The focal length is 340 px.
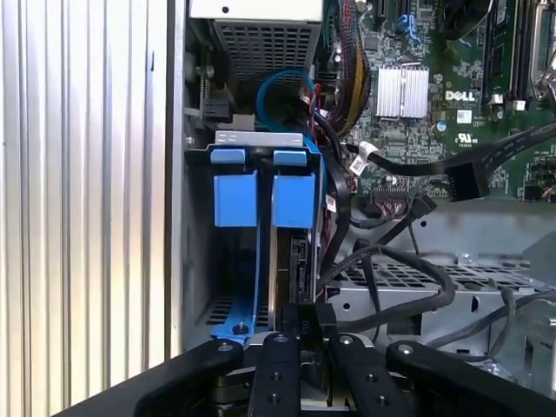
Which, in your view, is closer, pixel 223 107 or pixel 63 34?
pixel 223 107

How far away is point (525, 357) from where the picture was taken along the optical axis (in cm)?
20.1

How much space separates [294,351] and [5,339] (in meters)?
0.368

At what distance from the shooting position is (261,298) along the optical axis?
0.730 ft

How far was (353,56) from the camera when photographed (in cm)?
22.5

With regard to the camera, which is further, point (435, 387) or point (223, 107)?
point (223, 107)

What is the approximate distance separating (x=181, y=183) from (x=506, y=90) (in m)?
0.270

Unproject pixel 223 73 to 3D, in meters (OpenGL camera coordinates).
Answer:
(-0.033, 0.083, -0.203)

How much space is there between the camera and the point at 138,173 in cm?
32.8

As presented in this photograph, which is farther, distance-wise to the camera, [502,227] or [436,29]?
[502,227]

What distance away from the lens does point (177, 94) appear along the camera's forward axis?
15.7 cm

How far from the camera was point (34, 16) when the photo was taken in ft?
1.041

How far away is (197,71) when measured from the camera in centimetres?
18.3

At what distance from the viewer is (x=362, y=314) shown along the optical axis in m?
0.235

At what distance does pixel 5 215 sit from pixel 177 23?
294mm

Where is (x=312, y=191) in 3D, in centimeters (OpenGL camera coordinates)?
(1.7, 1.0, -17.4)

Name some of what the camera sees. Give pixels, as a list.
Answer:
- black wire plug [305, 323]

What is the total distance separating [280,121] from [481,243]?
228 mm
